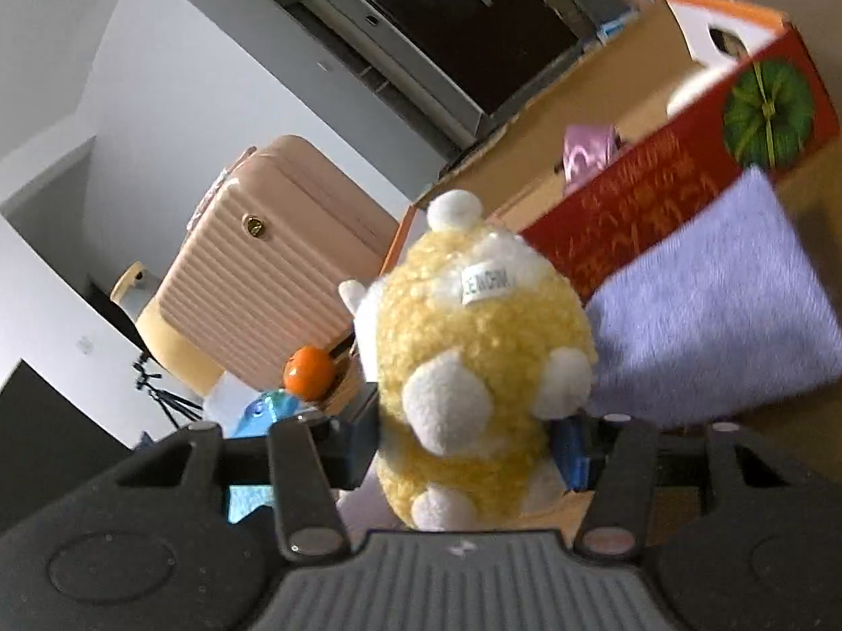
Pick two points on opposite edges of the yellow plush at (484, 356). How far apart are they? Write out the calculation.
Actual size ≈ 4.7 cm
Opposite edges: (375, 379), (591, 335)
Size in the image = sqrt((591 - 375)^2 + (379 - 335)^2) = 220 px
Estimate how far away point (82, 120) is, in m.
2.781
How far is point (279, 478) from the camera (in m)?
0.072
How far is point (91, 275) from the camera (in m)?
3.696
